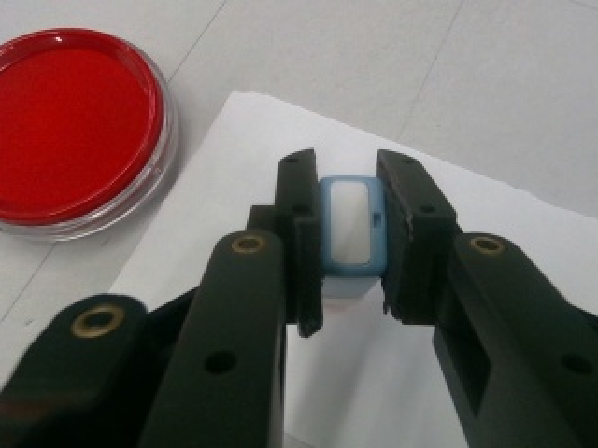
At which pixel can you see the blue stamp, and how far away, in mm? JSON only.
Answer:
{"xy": [352, 226], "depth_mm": 101}

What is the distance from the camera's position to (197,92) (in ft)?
0.522

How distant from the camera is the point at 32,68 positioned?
0.150 meters

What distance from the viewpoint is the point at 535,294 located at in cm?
6.4

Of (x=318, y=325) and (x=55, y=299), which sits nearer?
(x=318, y=325)

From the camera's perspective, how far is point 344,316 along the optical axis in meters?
0.130

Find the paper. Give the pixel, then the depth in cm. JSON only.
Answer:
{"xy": [520, 224], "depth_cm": 13.6}

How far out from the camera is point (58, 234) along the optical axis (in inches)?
5.42

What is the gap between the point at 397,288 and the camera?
91 millimetres

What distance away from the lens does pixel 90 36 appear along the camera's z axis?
15.0cm

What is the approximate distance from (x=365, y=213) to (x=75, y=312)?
66mm

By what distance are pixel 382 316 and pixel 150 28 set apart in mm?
147

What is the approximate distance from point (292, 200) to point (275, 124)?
6.9 cm

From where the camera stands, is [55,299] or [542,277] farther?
[55,299]

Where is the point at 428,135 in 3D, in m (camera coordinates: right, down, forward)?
(0.049, -0.033, 0.149)

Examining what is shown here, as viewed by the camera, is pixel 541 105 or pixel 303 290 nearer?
pixel 303 290

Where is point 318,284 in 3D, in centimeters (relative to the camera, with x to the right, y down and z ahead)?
(0.5, 1.4, 9.1)

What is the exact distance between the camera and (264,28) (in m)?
0.168

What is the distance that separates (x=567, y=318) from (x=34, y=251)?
0.155m
